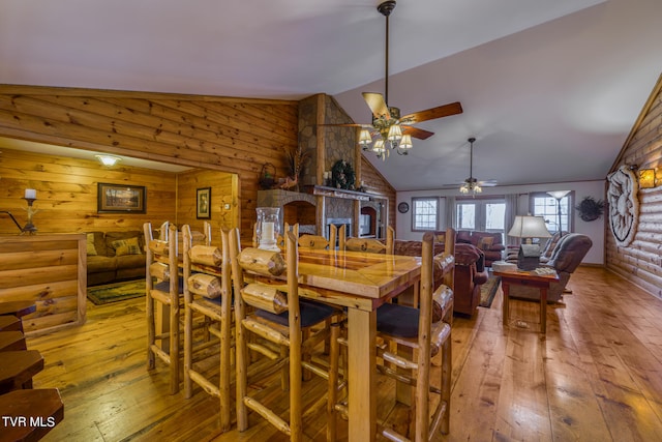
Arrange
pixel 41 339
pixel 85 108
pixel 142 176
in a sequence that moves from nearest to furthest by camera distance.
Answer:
1. pixel 41 339
2. pixel 85 108
3. pixel 142 176

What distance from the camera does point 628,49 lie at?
3512 mm

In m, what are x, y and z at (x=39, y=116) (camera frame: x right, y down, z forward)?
(-2.85, -1.02, 2.68)

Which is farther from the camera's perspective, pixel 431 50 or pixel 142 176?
pixel 142 176

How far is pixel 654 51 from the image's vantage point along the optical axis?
3.48 m

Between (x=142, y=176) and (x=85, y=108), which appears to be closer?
(x=85, y=108)

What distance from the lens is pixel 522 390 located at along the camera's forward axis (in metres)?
1.83

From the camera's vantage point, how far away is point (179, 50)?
255cm

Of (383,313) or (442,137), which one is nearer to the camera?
(383,313)

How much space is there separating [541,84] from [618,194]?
2914 mm

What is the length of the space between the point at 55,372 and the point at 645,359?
4.52 metres

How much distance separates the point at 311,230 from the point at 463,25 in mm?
3696

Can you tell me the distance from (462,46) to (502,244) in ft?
17.3

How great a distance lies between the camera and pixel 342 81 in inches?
178

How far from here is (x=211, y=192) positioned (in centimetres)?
577

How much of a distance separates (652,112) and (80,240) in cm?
802

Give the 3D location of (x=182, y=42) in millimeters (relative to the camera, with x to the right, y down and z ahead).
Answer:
(-1321, -1583, 2439)

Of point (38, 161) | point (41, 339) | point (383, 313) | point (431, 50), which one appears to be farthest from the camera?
point (38, 161)

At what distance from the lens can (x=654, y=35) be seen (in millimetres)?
3254

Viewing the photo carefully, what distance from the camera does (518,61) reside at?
4004 millimetres

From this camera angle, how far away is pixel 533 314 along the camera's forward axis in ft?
10.9

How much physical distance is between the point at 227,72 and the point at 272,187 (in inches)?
74.3

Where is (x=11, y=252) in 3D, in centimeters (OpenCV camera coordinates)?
(-293, 28, 251)
